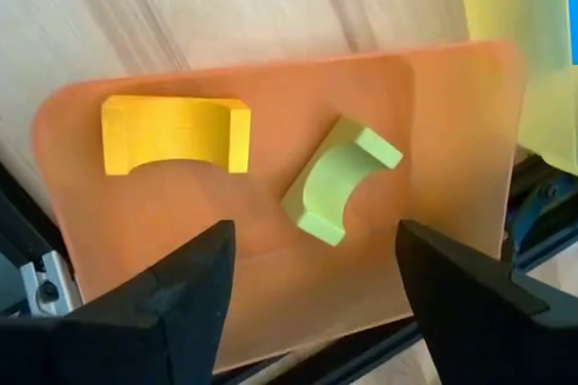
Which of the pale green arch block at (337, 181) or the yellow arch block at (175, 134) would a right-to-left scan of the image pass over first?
the pale green arch block
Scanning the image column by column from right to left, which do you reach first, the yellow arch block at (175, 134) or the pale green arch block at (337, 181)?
the pale green arch block
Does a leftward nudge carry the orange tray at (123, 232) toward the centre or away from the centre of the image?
away from the centre
